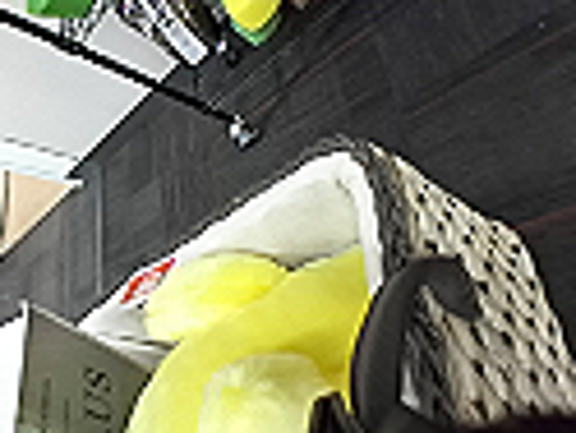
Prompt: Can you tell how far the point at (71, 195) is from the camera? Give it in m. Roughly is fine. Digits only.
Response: 2.2

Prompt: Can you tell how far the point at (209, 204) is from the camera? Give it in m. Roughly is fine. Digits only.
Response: 1.4

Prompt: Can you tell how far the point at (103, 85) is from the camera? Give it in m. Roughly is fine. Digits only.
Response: 1.5

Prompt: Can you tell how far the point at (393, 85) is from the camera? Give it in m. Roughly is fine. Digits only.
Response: 1.0

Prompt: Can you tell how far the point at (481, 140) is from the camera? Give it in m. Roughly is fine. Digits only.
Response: 0.8

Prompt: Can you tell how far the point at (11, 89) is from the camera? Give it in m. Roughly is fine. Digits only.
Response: 1.5

